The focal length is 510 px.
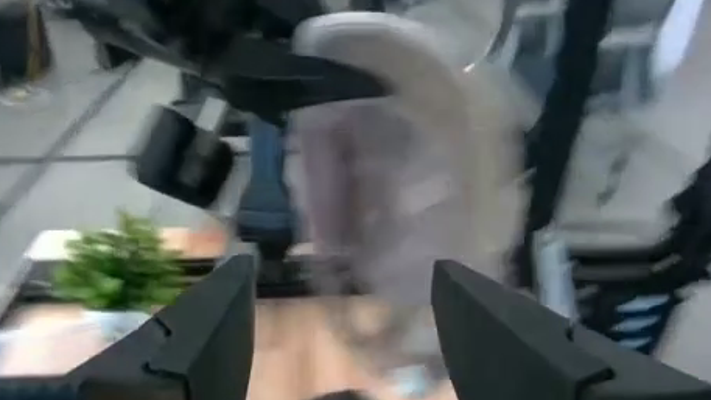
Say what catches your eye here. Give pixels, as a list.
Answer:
- held hat (402, 173)

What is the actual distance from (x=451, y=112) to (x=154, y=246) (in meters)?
0.545

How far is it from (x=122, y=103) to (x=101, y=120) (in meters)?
0.302

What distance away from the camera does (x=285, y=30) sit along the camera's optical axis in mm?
262

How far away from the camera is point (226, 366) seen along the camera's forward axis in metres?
0.077

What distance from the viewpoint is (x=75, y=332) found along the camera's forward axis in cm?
60.7

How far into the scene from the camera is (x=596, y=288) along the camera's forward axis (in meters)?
0.819

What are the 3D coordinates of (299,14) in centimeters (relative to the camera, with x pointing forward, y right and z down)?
(26.4, -3.0, -9.8)

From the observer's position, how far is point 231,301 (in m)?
0.080

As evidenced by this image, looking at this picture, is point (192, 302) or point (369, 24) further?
point (369, 24)

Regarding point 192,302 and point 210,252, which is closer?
point 192,302

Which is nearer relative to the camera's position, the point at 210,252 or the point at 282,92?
the point at 282,92

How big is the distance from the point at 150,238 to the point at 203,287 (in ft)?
2.097

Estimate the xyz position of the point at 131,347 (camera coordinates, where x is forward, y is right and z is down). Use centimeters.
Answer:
(6.3, -2.9, 1.9)

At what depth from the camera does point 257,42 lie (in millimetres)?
248

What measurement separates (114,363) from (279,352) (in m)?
0.622

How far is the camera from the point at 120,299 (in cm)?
61.8

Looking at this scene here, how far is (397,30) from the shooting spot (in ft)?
0.735
